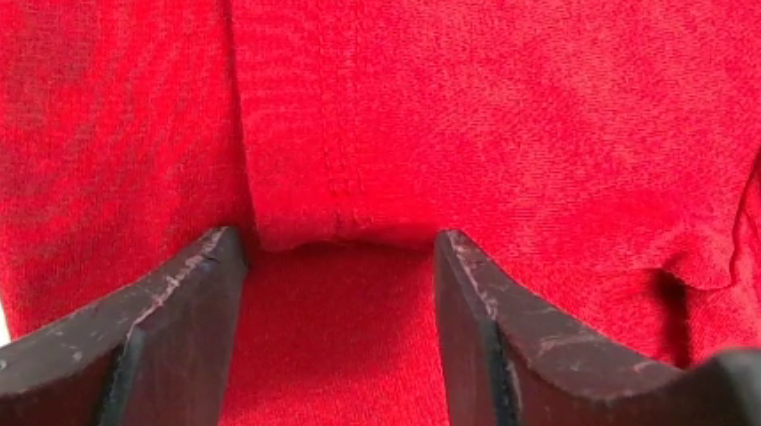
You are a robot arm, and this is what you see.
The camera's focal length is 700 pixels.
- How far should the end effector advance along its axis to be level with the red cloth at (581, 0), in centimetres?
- 4.3 cm
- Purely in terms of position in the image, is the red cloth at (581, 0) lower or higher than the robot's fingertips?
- higher
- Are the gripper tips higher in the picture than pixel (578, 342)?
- yes
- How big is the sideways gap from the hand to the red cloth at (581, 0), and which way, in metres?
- right by 0.054 m
